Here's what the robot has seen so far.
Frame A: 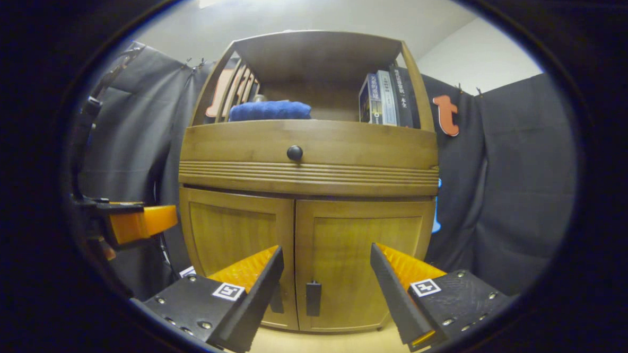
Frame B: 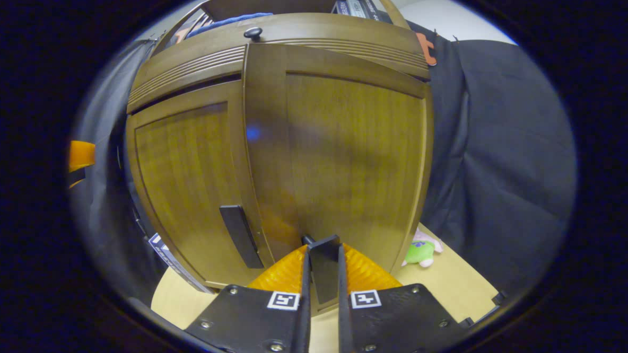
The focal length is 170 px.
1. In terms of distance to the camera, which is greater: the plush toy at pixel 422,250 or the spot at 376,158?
the plush toy at pixel 422,250
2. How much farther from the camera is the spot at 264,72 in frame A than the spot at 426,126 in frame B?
34.7 cm
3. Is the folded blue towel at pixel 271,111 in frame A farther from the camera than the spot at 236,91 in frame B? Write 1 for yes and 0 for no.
1
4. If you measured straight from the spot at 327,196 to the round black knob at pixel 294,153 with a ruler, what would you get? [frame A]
8.9 cm
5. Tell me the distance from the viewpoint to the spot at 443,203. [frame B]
80.3 cm
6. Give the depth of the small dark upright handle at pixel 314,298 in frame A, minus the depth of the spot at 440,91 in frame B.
-32.2 cm
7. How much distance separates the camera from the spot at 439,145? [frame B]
65.0 cm
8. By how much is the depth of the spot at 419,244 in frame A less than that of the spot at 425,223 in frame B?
57.4 cm
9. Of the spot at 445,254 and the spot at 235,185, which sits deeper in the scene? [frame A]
the spot at 445,254
